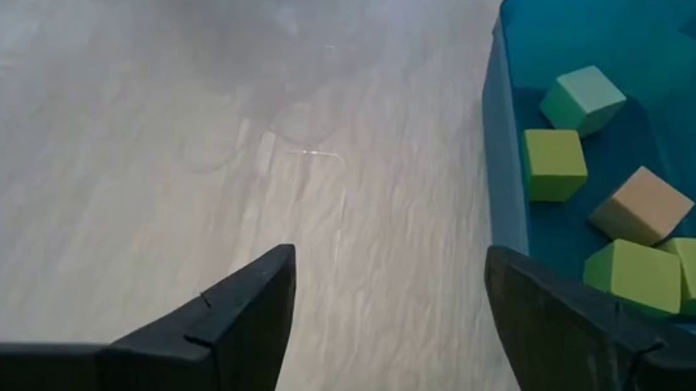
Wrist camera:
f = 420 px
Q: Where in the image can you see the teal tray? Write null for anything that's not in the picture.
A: (506, 218)
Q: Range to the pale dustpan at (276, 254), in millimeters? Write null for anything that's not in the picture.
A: null
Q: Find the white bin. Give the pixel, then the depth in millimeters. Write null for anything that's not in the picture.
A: null
